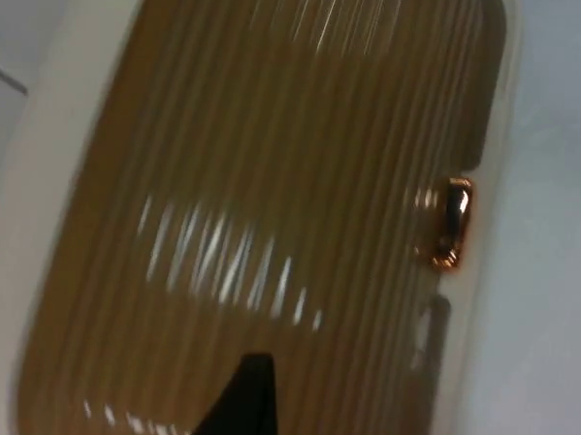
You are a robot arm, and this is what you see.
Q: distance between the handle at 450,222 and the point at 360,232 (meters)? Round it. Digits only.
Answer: 0.05
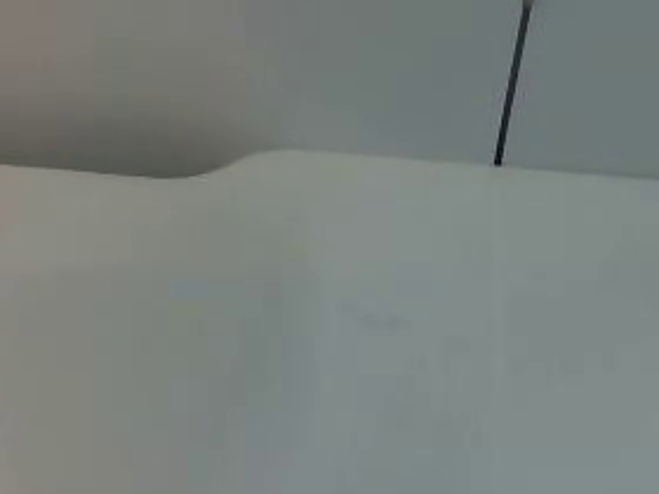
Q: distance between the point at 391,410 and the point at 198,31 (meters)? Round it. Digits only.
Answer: 0.21
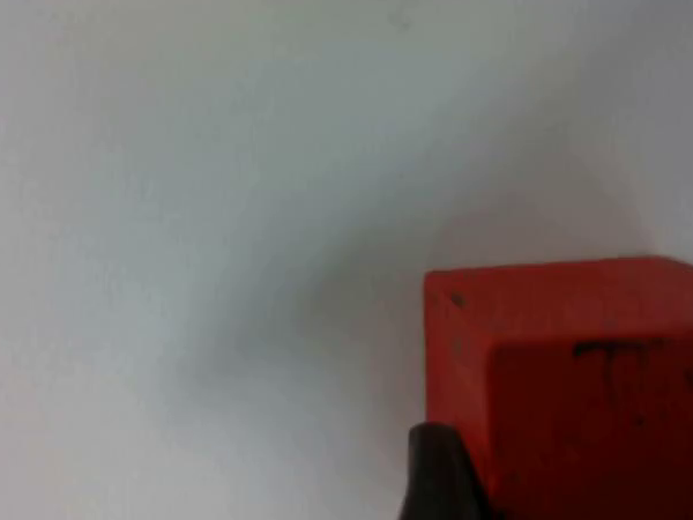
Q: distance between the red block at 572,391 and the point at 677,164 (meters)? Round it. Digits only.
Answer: 0.07
